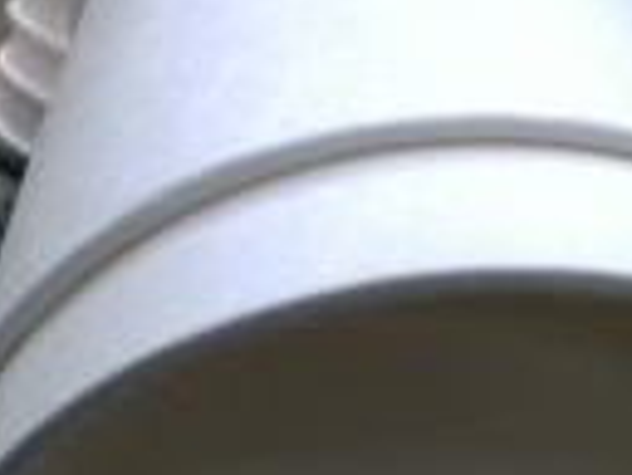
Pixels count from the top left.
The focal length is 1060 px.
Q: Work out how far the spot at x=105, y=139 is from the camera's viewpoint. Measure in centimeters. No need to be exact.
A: 7 centimeters from the camera.
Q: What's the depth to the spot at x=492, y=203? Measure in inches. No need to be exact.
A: 2 inches or so.
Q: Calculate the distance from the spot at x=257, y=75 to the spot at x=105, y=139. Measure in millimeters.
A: 12 millimeters
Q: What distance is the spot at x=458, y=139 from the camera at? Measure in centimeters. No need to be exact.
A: Depth: 6 centimeters.
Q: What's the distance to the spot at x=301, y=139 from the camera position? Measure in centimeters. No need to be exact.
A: 6 centimeters.
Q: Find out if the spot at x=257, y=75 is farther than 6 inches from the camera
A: No
